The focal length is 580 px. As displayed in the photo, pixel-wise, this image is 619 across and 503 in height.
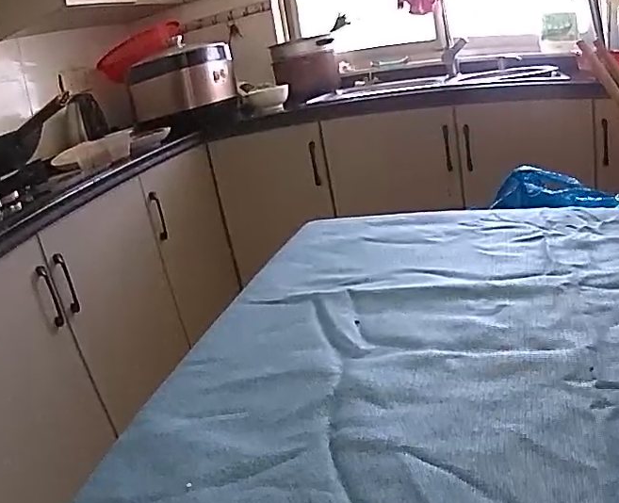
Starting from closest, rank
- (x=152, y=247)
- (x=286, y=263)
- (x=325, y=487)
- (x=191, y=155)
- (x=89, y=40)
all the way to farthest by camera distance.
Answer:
(x=325, y=487)
(x=286, y=263)
(x=152, y=247)
(x=191, y=155)
(x=89, y=40)

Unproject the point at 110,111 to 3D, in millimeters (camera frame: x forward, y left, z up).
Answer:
(1911, 698, 508)

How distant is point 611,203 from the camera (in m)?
0.813

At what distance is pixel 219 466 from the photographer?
31.5 cm

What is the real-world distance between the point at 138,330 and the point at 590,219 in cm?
106.2

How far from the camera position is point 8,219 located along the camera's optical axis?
106.2cm

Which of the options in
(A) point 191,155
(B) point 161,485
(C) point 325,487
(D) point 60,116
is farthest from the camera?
(D) point 60,116

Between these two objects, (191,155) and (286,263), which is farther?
(191,155)

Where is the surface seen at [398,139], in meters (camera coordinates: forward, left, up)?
(1.548, -0.229, 0.307)

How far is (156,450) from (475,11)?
1.982 metres

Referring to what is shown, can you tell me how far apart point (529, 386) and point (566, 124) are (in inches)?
49.78

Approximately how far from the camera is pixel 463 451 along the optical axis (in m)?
0.285

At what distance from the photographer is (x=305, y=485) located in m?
0.287

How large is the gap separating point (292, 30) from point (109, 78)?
69.3 centimetres

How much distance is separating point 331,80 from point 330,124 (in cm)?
41.4

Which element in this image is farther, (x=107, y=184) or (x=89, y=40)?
(x=89, y=40)

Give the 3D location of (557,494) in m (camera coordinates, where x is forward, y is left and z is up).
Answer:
(0.240, -0.117, -0.114)

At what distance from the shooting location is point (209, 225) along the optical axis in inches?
66.96

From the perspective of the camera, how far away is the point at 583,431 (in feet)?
0.911

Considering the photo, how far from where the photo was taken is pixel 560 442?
27.5 centimetres

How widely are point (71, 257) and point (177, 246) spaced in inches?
16.55

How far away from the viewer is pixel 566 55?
1775mm

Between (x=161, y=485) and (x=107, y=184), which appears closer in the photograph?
(x=161, y=485)
